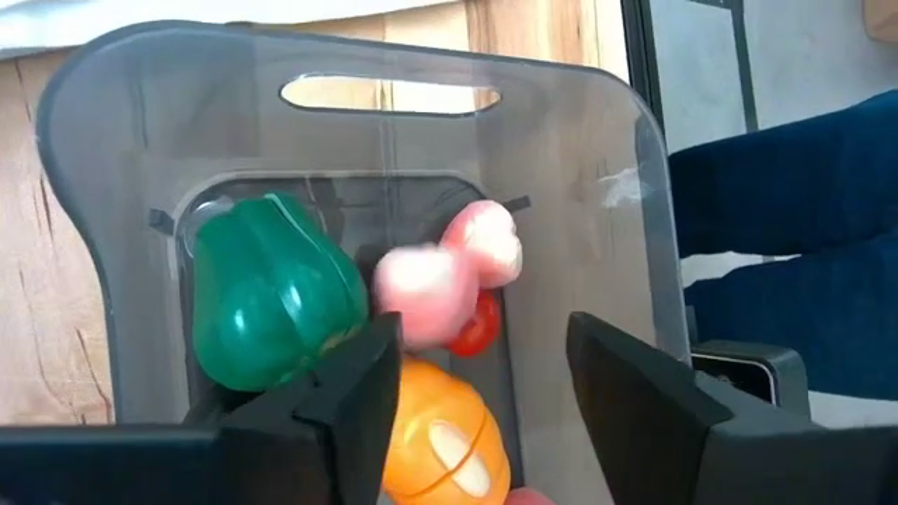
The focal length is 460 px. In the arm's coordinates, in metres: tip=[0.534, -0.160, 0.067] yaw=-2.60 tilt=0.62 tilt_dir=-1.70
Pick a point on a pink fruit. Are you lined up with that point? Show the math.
Pink fruit: pixel (425, 275)
Spot straight below the gripper: (432, 330)
Error right in the image ≈ -0.004 m
Error up in the image ≈ 0.017 m
Image right, in the arm's axes = (cos(yaw), sin(yaw)) = (cos(-2.60), sin(-2.60)) = (-0.857, -0.516)
Image up, in the arm's axes = (-sin(yaw), cos(yaw)) = (0.516, -0.857)
Move = error right × image right + error up × image up = -0.004 × (-0.857, -0.516) + 0.017 × (0.516, -0.857) = (0.012, -0.013) m
New position = tip + move = (0.534, -0.160) + (0.012, -0.013) = (0.546, -0.173) m
Length of the move = √(0.012² + (-0.013)²) = 0.018 m
Lined up (within 0.02 m)? 0.018 < 0.02, so yes
